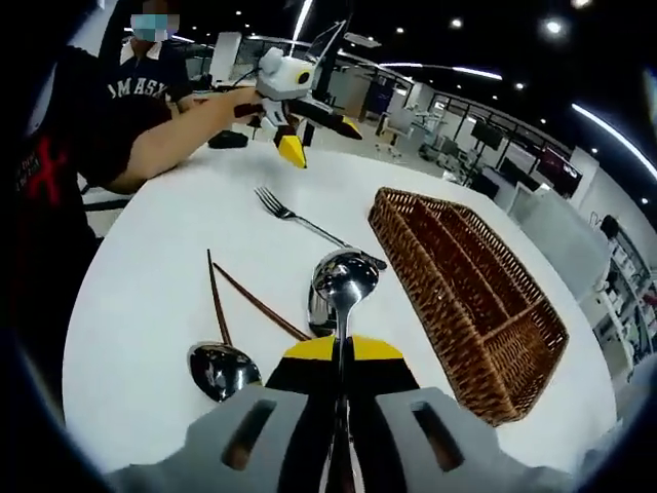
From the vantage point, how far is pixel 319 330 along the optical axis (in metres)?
0.172

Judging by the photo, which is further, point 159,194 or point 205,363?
point 159,194

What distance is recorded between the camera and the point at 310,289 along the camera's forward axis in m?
0.208

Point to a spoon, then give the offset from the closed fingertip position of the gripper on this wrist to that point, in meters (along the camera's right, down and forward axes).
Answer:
(344, 279), offset (-0.009, -0.028, 0.013)

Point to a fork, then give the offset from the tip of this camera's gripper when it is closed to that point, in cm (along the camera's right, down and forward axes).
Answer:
(298, 218), offset (-6.7, -8.2, 15.3)

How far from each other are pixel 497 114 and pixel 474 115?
2.119 feet

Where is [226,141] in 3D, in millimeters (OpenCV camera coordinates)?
(-260, -220, 408)

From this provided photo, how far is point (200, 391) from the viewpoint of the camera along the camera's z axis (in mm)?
101

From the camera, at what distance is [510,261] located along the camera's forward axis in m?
0.311

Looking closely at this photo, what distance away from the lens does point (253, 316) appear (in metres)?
0.166

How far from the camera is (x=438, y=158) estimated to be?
458.5 centimetres

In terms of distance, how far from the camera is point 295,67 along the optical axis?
23.1 cm

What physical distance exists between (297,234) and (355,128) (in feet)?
0.705

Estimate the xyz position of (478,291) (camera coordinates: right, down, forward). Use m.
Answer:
(0.171, 0.066, 0.225)

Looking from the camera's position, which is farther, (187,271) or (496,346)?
(496,346)

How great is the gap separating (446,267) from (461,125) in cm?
588.4

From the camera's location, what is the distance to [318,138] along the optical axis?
3449 millimetres

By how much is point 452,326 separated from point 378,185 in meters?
0.358

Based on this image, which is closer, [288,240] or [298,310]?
[298,310]
